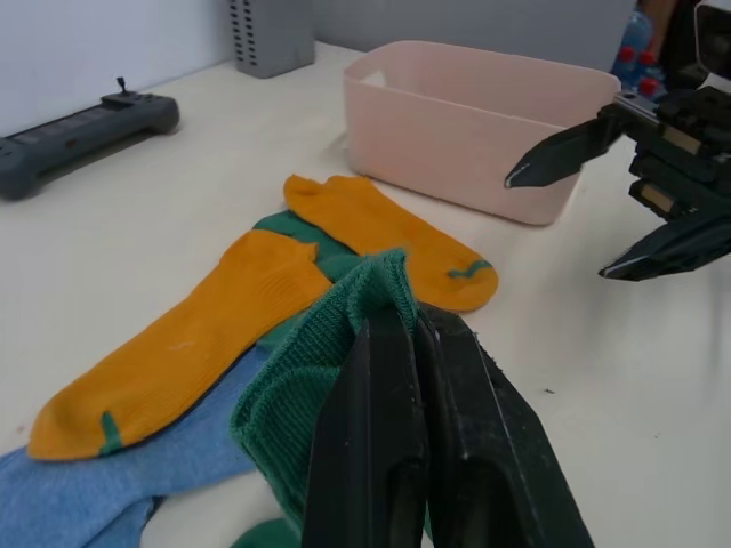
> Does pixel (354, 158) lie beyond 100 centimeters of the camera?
no
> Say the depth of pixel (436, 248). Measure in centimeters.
36.4
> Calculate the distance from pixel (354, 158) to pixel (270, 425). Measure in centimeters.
38.8
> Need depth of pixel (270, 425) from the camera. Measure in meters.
0.089
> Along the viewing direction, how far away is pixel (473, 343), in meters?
0.076
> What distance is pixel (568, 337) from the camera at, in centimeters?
30.2
